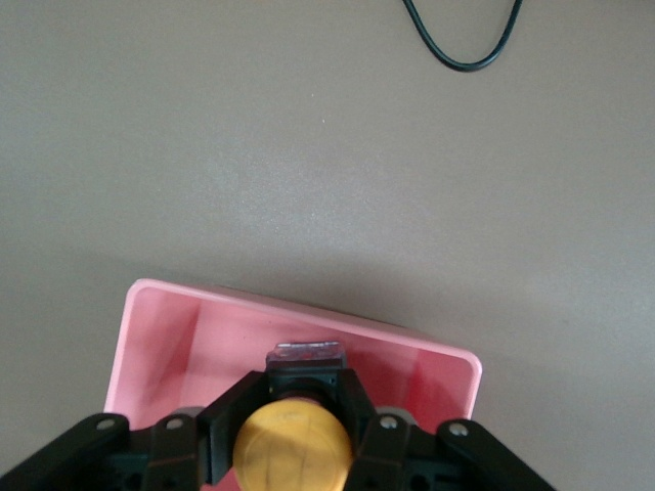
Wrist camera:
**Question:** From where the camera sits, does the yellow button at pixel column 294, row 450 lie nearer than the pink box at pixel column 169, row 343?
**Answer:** Yes

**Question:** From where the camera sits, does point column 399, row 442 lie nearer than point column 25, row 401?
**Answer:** Yes

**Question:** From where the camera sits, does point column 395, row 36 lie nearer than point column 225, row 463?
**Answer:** No

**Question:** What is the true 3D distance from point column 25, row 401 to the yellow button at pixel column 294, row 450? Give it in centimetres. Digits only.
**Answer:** 20.0

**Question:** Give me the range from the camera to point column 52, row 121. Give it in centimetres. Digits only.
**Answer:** 22.9

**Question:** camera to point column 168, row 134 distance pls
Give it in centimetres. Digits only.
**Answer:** 22.8

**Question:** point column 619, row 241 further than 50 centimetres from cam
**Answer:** No

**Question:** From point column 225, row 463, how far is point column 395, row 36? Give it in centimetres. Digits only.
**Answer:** 22.7

